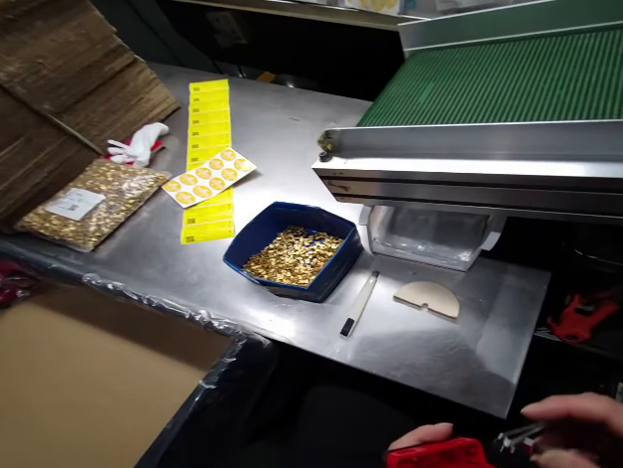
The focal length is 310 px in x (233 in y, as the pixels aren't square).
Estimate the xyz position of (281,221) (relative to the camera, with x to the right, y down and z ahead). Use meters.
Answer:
(-0.045, -0.026, 0.560)

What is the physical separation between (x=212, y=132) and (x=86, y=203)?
0.310 m

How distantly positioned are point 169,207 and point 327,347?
462 millimetres

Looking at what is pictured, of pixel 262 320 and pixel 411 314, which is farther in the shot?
pixel 262 320

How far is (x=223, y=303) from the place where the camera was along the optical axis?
1.755 feet

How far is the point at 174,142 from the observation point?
0.834 metres

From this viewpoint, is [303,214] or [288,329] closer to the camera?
[288,329]

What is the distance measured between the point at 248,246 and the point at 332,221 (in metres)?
0.137

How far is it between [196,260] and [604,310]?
2.304 ft

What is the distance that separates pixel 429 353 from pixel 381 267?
191 millimetres

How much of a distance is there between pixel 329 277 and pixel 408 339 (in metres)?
0.166

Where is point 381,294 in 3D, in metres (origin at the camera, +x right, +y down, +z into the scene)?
(0.106, 0.122, 0.466)

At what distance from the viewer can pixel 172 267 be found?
58.3cm

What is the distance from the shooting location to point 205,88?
90.2 cm

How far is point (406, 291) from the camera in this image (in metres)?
0.447

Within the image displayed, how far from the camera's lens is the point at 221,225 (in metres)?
0.614

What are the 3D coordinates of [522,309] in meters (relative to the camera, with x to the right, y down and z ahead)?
(0.308, 0.143, 0.395)

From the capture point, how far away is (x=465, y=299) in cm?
43.0

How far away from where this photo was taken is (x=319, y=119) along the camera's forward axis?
2.444 feet

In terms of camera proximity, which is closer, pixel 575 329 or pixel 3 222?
pixel 575 329

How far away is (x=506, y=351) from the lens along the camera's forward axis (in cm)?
36.6
